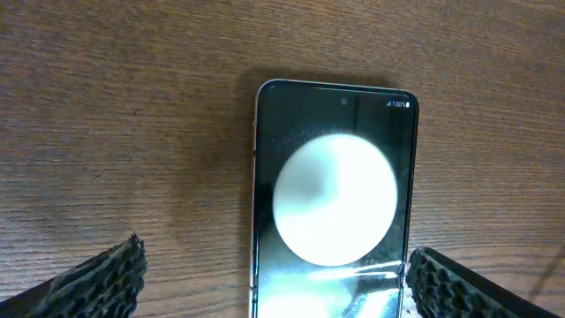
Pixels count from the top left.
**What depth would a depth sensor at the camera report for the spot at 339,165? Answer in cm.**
Roughly 11.9 centimeters from the viewpoint.

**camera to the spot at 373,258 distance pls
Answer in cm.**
I'd estimate 12.8 centimeters.

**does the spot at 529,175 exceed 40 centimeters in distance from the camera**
no

